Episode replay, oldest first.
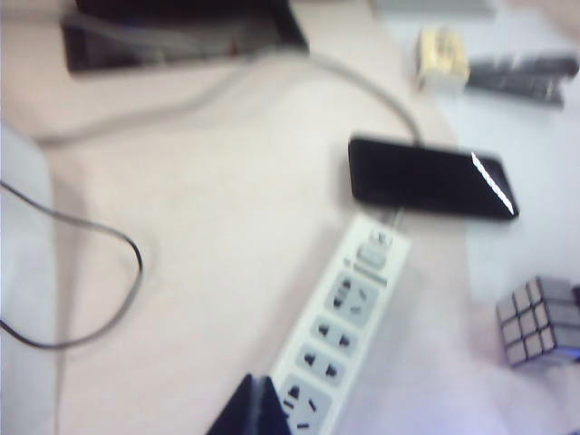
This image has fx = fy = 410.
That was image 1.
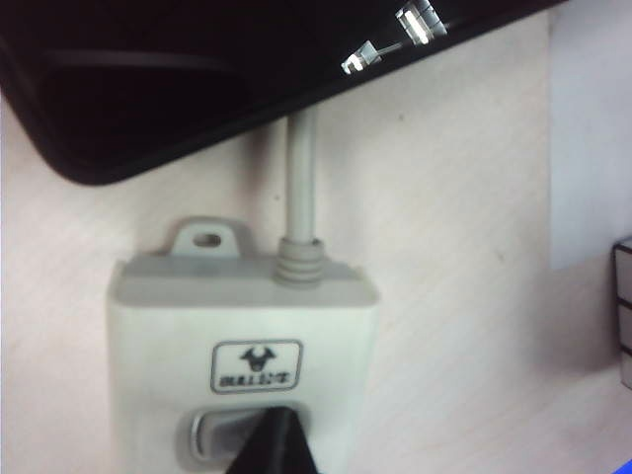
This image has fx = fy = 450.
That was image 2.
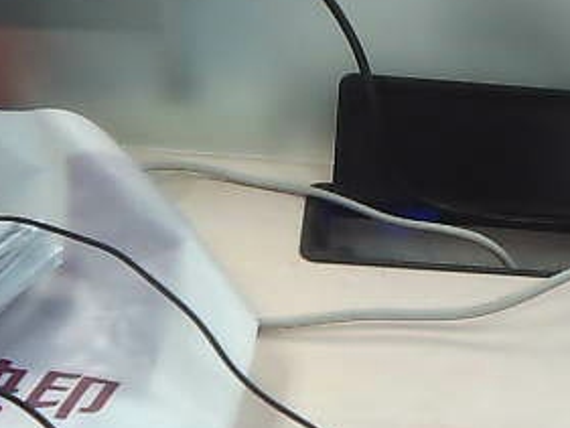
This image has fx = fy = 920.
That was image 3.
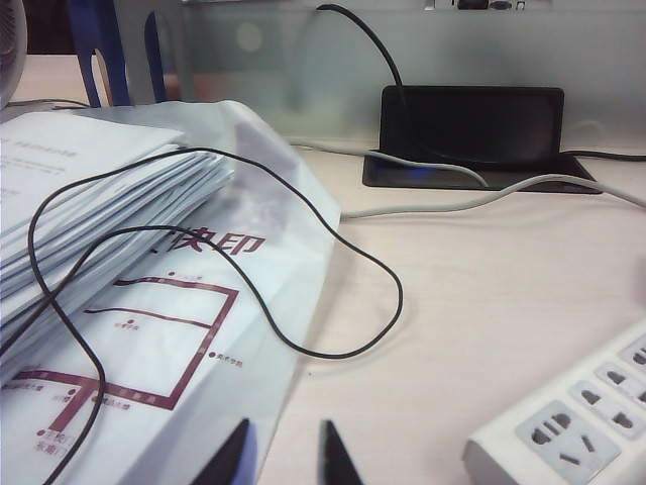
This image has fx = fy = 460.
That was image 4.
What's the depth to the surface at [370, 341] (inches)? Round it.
13
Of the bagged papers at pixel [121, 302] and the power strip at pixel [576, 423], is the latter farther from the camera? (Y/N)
N
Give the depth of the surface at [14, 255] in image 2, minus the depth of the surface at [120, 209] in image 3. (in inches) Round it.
-16
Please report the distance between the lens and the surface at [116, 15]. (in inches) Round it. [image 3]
27
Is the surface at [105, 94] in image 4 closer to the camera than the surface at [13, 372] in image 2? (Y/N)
N
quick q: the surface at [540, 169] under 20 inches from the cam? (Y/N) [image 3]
N
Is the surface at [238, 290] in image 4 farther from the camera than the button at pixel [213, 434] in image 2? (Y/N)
Y
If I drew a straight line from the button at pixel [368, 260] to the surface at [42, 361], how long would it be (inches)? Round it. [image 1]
10
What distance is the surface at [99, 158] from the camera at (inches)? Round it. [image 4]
15
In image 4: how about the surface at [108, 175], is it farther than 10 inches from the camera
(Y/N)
Y
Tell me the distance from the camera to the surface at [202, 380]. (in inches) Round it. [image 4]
10
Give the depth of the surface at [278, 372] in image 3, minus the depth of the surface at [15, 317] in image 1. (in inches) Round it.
8
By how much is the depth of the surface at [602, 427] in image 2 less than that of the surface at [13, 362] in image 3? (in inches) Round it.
11
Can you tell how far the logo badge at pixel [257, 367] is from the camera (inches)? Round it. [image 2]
4
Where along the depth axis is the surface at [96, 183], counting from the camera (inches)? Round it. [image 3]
20
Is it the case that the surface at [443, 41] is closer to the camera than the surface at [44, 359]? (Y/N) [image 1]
N
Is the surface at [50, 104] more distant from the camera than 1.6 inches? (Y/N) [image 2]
Y
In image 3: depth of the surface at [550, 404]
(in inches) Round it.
19
